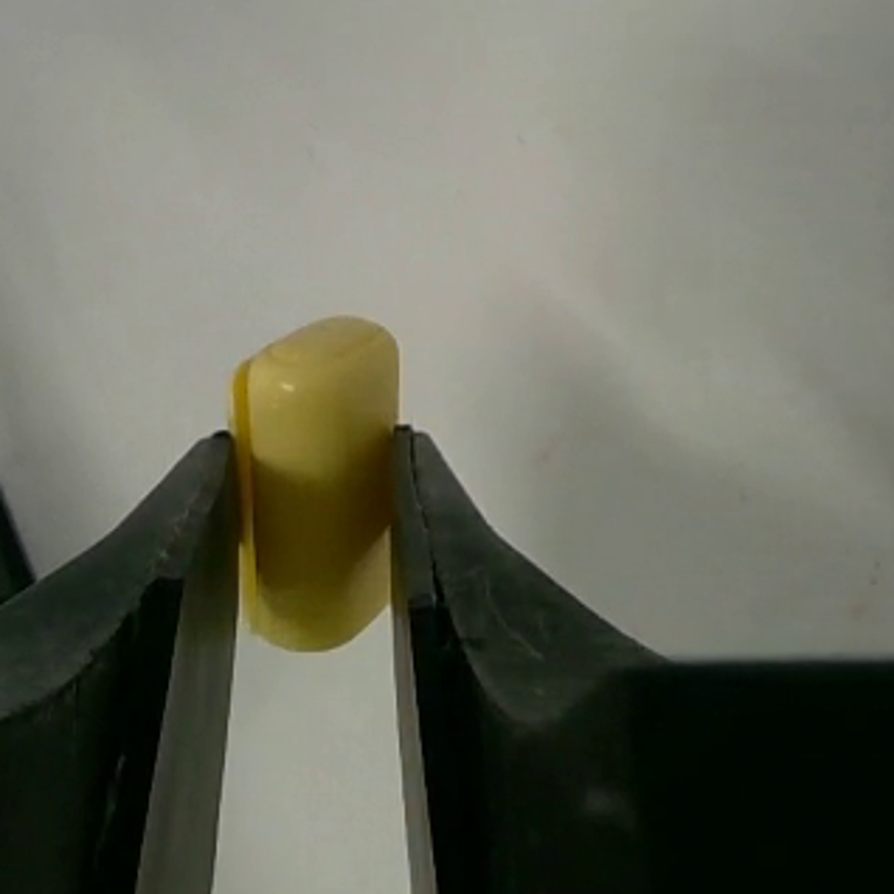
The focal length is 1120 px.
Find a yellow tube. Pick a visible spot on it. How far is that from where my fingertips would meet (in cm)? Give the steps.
Where the fingertips would meet: pixel (317, 455), depth ≈ 14.9 cm
Yellow tube: pixel (316, 400), depth ≈ 13.2 cm
Ahead = object depth − fingertip depth = 13.2 − 14.9 = -1.7 cm
Right of the fingertips ≈ 0.0 cm
Down from the fingertips ≈ -0.9 cm
Total distance = √(ahead² + right² + down²) = √((-1.7)² + 0.0² + (-0.9)²) = 1.9 cm
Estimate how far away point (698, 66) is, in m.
0.179
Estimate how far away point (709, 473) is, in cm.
18.1
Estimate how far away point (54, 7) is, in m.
0.452
